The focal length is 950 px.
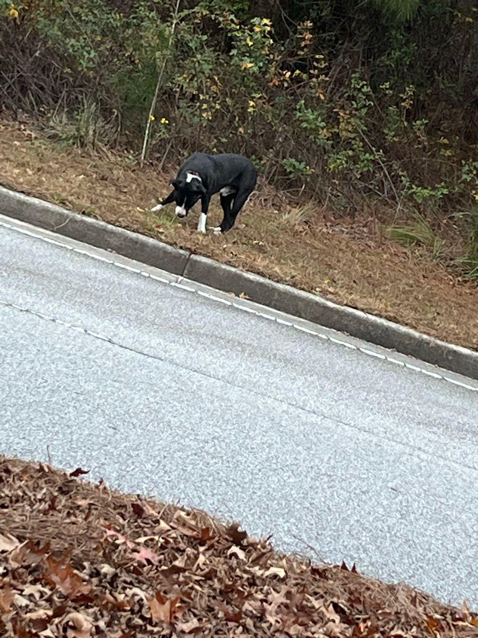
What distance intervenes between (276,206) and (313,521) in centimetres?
1011

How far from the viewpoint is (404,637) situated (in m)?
3.12

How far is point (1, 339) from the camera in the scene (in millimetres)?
5762

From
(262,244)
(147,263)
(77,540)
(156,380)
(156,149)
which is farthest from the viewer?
(156,149)

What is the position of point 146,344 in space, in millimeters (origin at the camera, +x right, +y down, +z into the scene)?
(-639, 175, 6594)

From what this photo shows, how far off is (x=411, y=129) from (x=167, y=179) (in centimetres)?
512

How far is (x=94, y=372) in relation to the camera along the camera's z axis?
18.5 ft

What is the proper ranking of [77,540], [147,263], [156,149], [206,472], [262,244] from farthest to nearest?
1. [156,149]
2. [262,244]
3. [147,263]
4. [206,472]
5. [77,540]

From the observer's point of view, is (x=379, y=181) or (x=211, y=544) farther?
(x=379, y=181)

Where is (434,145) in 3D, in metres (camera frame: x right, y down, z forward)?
(3.39, -3.00, 16.45)

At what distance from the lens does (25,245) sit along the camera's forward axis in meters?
8.47

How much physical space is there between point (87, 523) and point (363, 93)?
45.9ft

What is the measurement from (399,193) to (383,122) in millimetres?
1350

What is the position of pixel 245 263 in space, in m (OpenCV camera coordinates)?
(0.07, -0.55, 9.34)

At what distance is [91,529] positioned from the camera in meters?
3.22

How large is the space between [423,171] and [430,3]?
2876mm

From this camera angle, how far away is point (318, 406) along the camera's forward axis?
6355 millimetres

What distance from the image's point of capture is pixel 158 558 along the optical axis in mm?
3176

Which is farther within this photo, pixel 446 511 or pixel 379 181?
pixel 379 181

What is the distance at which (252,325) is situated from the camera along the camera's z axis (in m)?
8.18

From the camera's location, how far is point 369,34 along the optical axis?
644 inches

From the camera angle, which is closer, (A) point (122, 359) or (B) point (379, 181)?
(A) point (122, 359)

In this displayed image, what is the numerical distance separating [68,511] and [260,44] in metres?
12.6
